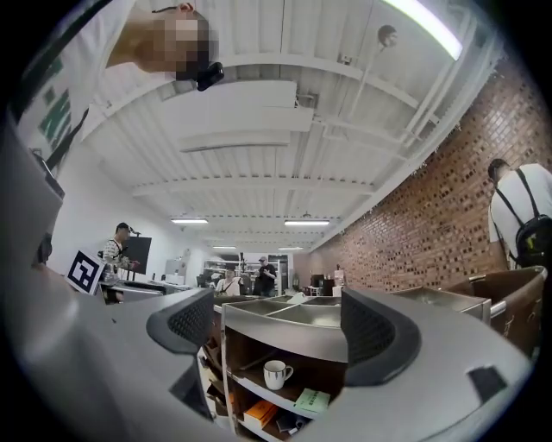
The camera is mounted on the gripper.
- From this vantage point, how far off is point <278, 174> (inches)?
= 90.6
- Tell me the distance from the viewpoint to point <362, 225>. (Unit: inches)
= 110.3
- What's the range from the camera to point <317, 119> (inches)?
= 43.7
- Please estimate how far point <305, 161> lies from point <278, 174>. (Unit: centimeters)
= 55.5
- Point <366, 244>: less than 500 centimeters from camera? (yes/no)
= Yes
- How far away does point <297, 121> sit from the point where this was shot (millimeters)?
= 1109
